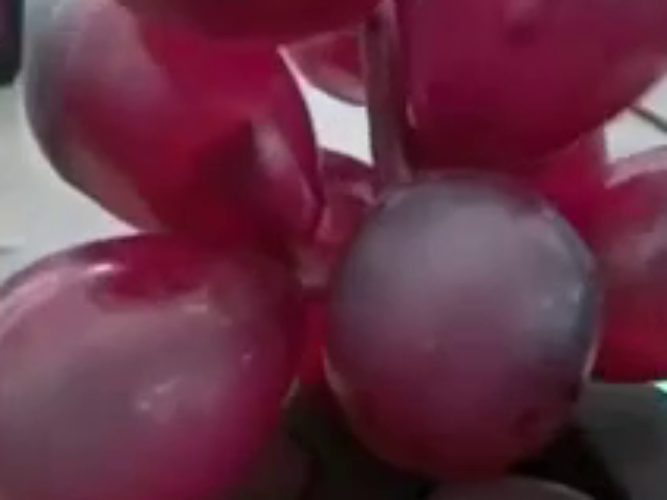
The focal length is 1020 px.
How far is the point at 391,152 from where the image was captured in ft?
0.283

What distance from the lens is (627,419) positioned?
0.076m

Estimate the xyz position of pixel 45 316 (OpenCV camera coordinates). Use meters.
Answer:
(-0.020, 0.005, 0.073)

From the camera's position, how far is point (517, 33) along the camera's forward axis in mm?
78

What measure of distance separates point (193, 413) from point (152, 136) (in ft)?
0.074

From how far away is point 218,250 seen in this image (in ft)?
0.263

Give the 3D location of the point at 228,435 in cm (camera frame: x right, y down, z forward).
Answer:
(-0.7, 1.3, 7.3)

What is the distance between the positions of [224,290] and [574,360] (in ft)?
0.085

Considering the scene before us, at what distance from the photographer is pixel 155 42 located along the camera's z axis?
0.263ft

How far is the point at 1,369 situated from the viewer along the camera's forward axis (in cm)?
7.2

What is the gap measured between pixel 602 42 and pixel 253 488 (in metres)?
0.043

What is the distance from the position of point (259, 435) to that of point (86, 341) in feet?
0.046

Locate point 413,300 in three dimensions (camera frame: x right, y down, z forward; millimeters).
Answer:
(6, 3, 70)

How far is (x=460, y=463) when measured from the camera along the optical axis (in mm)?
73

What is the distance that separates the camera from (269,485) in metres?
0.069

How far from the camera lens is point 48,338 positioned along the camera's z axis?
7.2 cm

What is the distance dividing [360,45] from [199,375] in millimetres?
31
